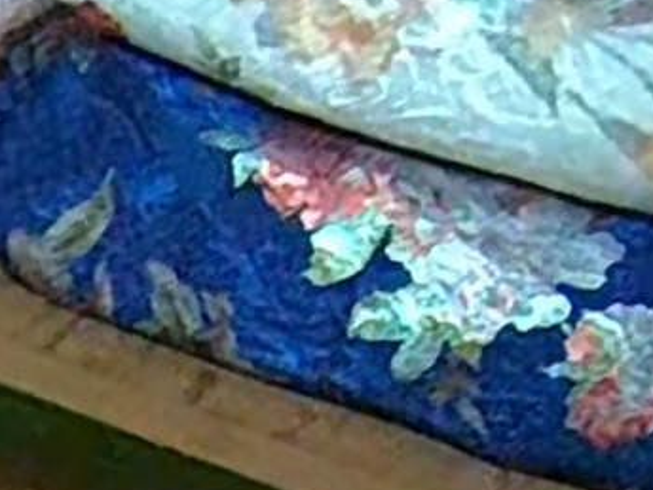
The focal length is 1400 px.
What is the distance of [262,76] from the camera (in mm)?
453

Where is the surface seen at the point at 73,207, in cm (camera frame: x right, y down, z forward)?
(-8.5, -1.2, 48.2)

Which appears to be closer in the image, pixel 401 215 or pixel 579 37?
pixel 579 37

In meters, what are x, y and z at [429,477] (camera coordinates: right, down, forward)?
(0.033, 0.075, 0.453)

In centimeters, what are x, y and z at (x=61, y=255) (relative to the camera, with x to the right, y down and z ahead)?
(-9.1, 0.4, 48.9)

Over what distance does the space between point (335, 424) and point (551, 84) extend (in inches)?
5.32

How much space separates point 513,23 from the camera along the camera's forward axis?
0.41 metres

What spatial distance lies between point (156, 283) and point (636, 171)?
164 millimetres

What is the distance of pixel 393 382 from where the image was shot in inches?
17.80

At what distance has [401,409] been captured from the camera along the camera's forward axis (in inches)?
18.01

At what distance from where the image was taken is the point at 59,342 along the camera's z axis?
0.50 metres

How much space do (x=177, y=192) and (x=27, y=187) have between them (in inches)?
2.18

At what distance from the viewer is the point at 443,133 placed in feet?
1.43

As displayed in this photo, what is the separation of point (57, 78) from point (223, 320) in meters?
0.10

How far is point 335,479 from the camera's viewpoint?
1.494 feet

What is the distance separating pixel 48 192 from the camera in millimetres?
486

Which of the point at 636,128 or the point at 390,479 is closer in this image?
the point at 636,128

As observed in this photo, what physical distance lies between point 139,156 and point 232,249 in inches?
1.82

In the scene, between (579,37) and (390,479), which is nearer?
(579,37)

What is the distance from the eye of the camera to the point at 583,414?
42.3cm

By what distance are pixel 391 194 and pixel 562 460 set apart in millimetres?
100
